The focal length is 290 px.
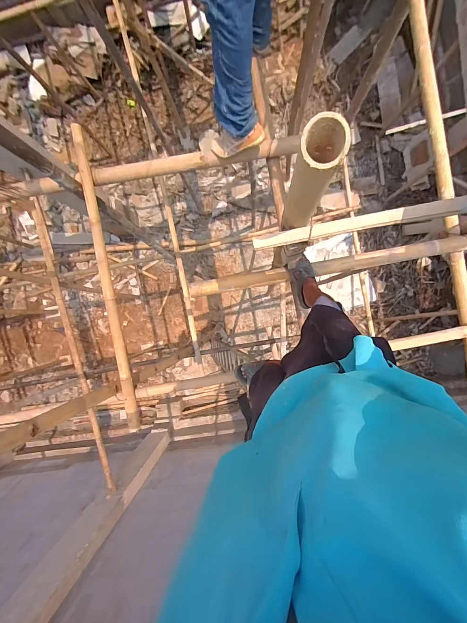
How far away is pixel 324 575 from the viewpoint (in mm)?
153

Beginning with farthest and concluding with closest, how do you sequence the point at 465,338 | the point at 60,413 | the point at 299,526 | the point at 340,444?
1. the point at 465,338
2. the point at 60,413
3. the point at 340,444
4. the point at 299,526

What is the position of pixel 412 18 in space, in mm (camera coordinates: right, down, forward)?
(823, -1325, 1496)

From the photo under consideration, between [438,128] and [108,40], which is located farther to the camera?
[108,40]

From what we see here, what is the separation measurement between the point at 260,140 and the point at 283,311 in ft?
5.913

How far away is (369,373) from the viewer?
40.7 centimetres

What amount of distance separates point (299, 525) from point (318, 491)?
0.029 metres

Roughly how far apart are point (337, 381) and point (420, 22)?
1.864 m

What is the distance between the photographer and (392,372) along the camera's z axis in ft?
1.339

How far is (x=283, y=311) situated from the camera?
2.904 m

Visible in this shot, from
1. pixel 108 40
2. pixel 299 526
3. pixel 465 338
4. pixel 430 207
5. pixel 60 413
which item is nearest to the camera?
pixel 299 526

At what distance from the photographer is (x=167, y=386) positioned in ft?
4.655

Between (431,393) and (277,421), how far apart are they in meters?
0.205

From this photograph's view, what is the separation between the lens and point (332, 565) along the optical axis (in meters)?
0.156

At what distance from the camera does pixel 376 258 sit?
1.370m

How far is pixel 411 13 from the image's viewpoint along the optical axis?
148.9 centimetres

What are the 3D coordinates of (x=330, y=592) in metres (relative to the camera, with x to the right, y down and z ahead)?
(0.052, 0.153, 0.143)

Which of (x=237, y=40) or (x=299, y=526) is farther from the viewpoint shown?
(x=237, y=40)

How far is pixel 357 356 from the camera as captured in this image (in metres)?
0.466

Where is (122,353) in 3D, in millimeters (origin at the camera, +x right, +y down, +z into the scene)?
(-534, 216, 1386)

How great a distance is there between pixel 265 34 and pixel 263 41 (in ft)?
0.080

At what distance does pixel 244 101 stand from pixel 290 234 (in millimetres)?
738

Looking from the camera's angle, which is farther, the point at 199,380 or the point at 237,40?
the point at 199,380
